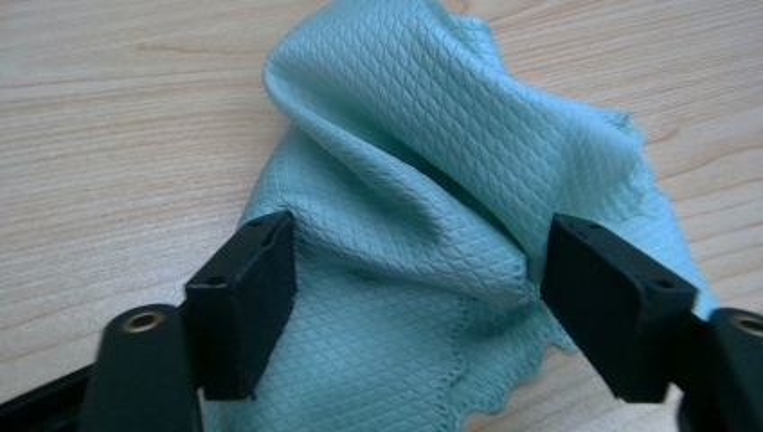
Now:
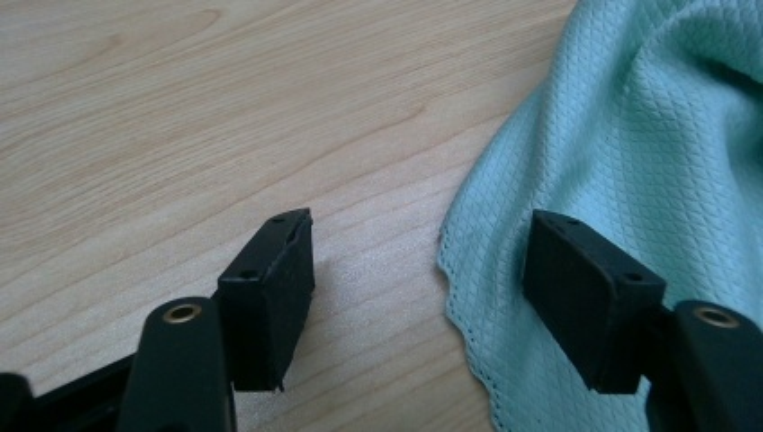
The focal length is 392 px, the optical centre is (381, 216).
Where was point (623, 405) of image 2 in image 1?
out of view
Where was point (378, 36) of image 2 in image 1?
[622, 52]
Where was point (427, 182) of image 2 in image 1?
[697, 201]
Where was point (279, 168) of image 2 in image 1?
hidden
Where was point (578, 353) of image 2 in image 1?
on the gripper
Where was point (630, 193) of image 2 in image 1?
out of view
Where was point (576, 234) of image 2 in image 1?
on the gripper
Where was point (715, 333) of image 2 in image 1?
on the gripper
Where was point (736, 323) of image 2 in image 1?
on the gripper
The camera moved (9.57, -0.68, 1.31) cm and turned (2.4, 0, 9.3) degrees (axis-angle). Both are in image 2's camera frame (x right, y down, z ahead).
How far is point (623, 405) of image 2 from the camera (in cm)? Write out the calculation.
Match in image 1: out of view, so can't triangulate
Depth by eye: about 7.9 cm
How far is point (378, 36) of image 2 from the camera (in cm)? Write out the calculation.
Match in image 1: (622, 52)
Lens distortion: small
Corrected for the turn = (622, 52) rotated by (-2.4, 0, -9.3) degrees = (590, 35)
Shift in x = 590 - 378 = 212 px
Pixels from centre = 590 - 381 = 209 px
Depth = (focal length * move right - pixels from centre * move ahead) / shift = (392 * 9.57 - 209 * 1.31) / 212 = (3751.44 - 273.79) / 212 = 3477.65 / 212 = 16.4 cm
